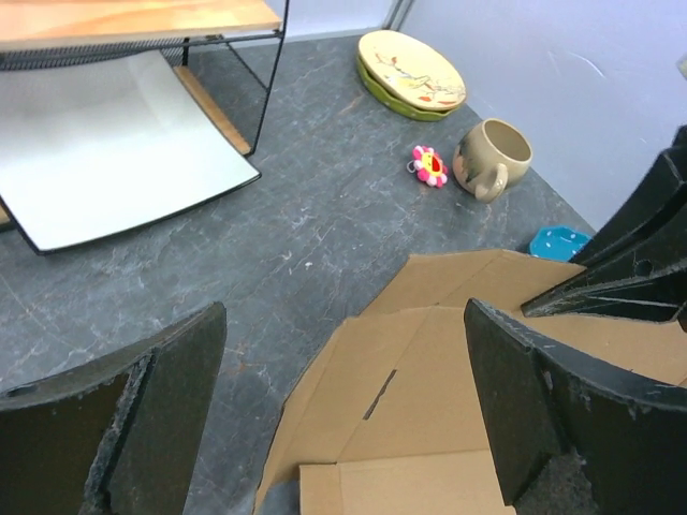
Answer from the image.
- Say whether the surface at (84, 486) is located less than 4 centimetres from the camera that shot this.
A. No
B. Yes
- A. No
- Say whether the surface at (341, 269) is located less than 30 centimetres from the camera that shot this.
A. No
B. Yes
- A. No
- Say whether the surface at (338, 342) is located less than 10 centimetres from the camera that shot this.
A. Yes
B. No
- B. No
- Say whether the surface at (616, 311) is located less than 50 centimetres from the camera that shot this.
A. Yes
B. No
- A. Yes
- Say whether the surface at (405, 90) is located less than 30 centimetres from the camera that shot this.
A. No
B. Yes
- A. No
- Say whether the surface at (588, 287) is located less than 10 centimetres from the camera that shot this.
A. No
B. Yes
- A. No
